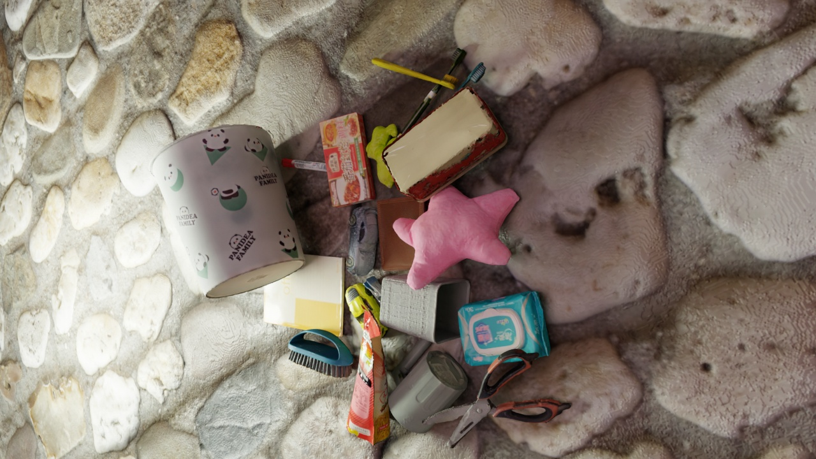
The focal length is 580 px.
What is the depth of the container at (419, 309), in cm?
90.6
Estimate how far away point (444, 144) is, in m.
0.80
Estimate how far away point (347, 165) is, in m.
1.00
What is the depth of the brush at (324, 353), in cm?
105.5
